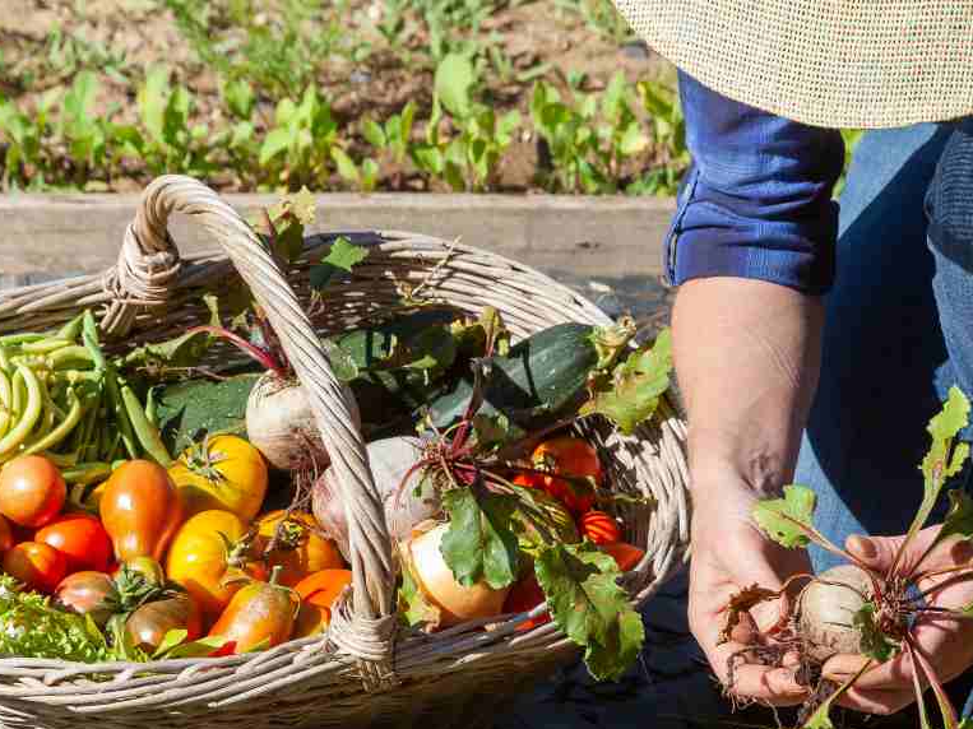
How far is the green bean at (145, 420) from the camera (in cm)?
237.3
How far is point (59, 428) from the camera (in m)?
2.311
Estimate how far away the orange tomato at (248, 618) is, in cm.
195.0
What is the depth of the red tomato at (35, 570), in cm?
211.3
